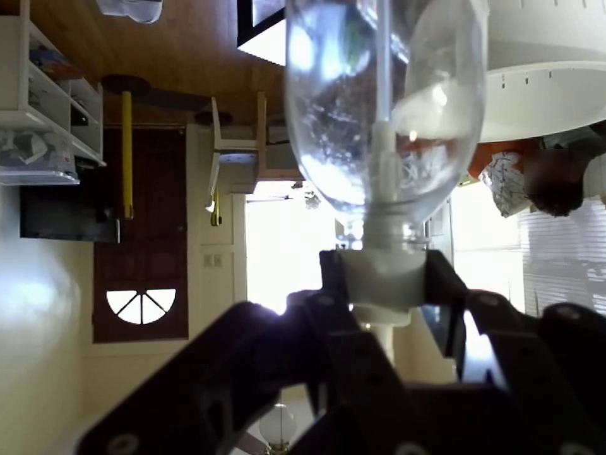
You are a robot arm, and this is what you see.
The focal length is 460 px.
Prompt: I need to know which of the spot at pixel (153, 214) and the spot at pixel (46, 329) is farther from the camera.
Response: the spot at pixel (153, 214)

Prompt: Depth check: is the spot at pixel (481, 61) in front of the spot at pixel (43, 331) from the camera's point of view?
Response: yep

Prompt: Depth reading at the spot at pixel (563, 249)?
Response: 9 ft

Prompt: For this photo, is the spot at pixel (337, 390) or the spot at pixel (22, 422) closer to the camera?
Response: the spot at pixel (337, 390)

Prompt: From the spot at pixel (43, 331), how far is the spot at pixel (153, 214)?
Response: 5 ft

